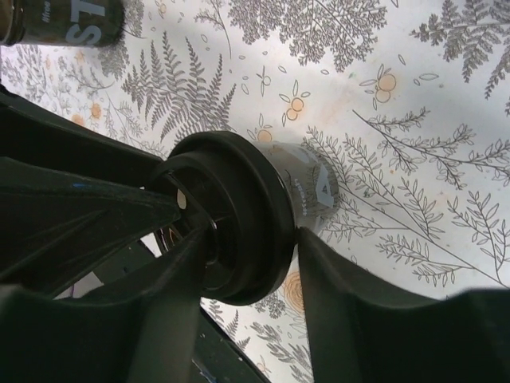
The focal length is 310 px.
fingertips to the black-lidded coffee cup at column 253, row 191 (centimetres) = 2.5
